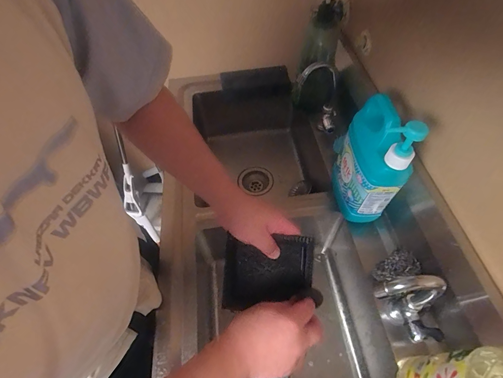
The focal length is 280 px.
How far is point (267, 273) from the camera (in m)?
0.435
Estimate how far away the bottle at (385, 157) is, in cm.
53.4
